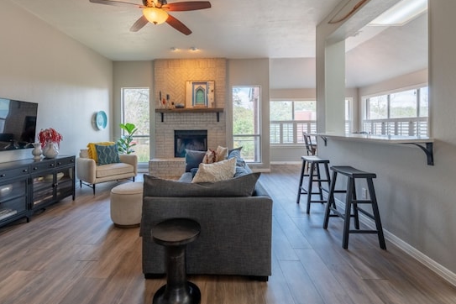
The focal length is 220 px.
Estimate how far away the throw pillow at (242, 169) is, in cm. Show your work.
Endpoints: (235, 171), (252, 171)
True size ≈ 19.6 cm
Size in pixels = 252 − 235 = 17 px
Depth = focal length × true size / size in pixels = 220 × 19.6 / 17 = 253.6 cm
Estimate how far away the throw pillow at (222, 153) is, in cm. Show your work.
Endpoints: (219, 145), (219, 161)
True size ≈ 25.0 cm
Size in pixels = 161 − 145 = 16 px
Depth = focal length × true size / size in pixels = 220 × 25.0 / 16 = 343.8 cm
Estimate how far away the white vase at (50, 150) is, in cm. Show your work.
Endpoints: (42, 150), (59, 150)
True size ≈ 25.1 cm
Size in pixels = 59 − 42 = 17 px
Depth = focal length × true size / size in pixels = 220 × 25.1 / 17 = 324.8 cm
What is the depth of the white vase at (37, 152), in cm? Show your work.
Endpoints: (37, 142), (37, 159)
True size ≈ 24.9 cm
Size in pixels = 159 − 142 = 17 px
Depth = focal length × true size / size in pixels = 220 × 24.9 / 17 = 322.2 cm
